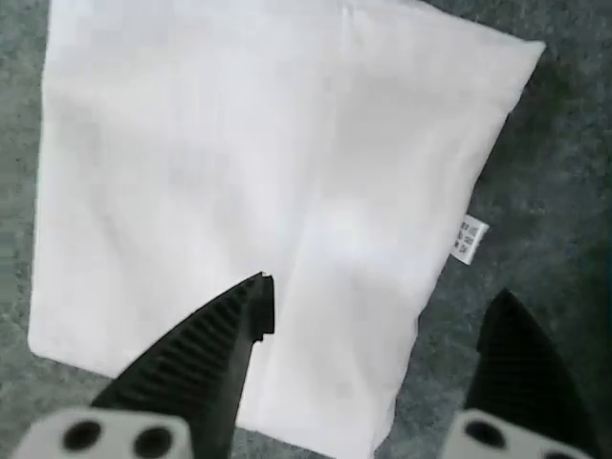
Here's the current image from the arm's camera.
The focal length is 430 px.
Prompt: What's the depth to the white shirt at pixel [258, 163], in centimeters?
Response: 16.6 centimeters

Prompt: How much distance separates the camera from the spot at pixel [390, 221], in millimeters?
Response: 163 millimeters

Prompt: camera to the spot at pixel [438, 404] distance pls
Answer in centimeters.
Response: 17.5 centimeters

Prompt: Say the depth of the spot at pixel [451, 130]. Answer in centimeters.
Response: 15.4 centimeters

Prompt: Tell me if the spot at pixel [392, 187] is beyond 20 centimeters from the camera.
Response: no

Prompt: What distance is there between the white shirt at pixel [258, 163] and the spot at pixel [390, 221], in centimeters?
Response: 5.5 centimeters

